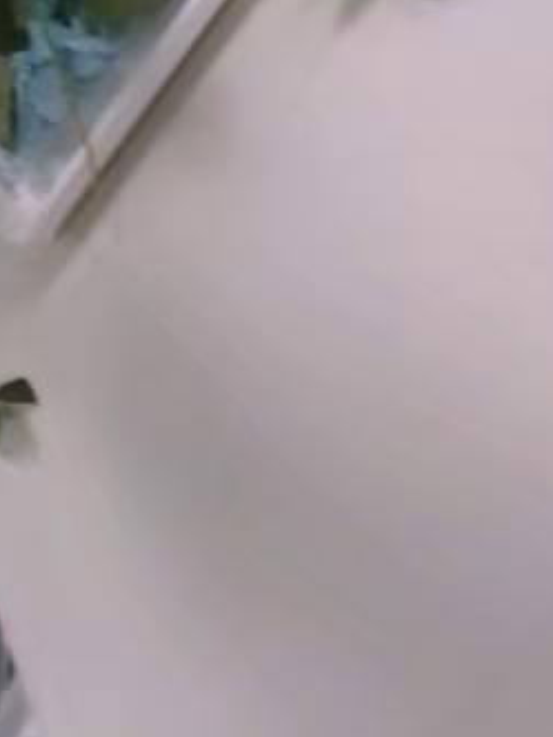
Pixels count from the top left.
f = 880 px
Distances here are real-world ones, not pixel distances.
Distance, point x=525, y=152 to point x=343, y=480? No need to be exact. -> Somewhere around 8 inches.
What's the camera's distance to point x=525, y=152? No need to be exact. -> That's 20 inches.
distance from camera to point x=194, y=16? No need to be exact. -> Its depth is about 26 inches.
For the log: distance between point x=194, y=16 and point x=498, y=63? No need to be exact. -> Somewhere around 11 inches.
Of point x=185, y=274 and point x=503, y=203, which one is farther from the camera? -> Point x=185, y=274 is further away.
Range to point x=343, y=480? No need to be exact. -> Point x=343, y=480 sits about 20 inches away.
